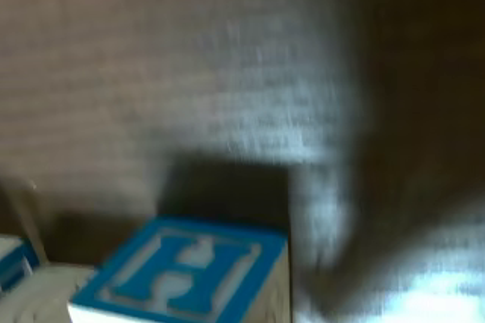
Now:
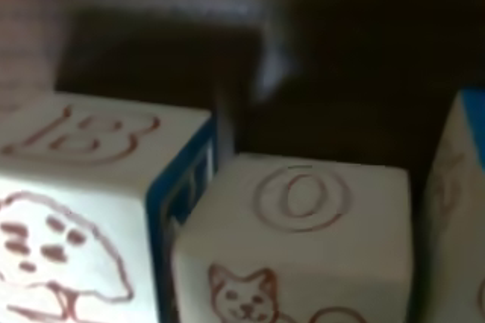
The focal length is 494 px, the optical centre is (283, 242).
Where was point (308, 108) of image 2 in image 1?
[79, 233]
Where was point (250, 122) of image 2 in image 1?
[50, 243]
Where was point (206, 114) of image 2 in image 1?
[17, 241]
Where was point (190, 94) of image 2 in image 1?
[11, 228]
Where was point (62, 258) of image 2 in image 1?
out of view
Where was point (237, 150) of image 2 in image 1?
[48, 259]
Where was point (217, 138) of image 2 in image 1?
[34, 252]
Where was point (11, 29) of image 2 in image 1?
out of view
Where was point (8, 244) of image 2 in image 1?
out of view
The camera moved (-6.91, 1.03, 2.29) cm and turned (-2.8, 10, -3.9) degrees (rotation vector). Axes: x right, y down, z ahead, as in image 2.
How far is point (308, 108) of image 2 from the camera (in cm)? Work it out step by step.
Same point in image 1: (79, 233)
Lens distortion: small
Without the rotation = (79, 233) rotated by (2.8, -10, 3.9) degrees = (-30, 188)
Shift in x = -30 - 308 = -338 px
Pixels from centre = -30 - 283 = -313 px
Depth = (focal length * move right - pixels from centre * move ahead) / shift = (494 * (-6.91) - (-313) * 2.29) / (-338) = (-3413.54 - (-716.77)) / (-338) = -2696.77 / (-338) = 8.0 cm
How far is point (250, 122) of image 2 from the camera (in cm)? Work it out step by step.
Same point in image 1: (50, 243)
Lens distortion: small
Without the rotation = (50, 243) rotated by (2.8, -10, 3.9) degrees = (-65, 197)
Shift in x = -65 - 250 = -315 px
Pixels from centre = -65 - 283 = -348 px
Depth = (focal length * move right - pixels from centre * move ahead) / shift = (494 * (-6.91) - (-348) * 2.29) / (-315) = (-3413.54 - (-796.92)) / (-315) = -2616.62 / (-315) = 8.3 cm
